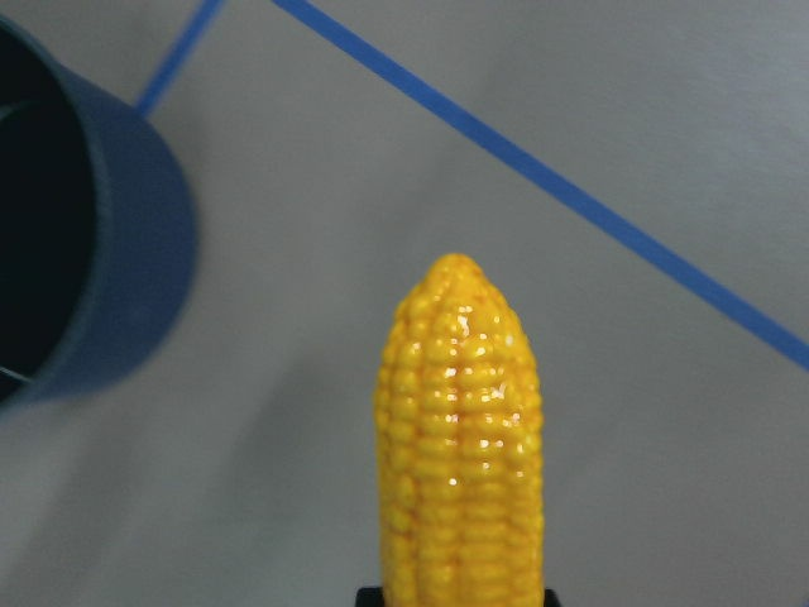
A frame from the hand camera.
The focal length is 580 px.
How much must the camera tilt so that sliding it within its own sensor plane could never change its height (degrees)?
Around 8 deg.
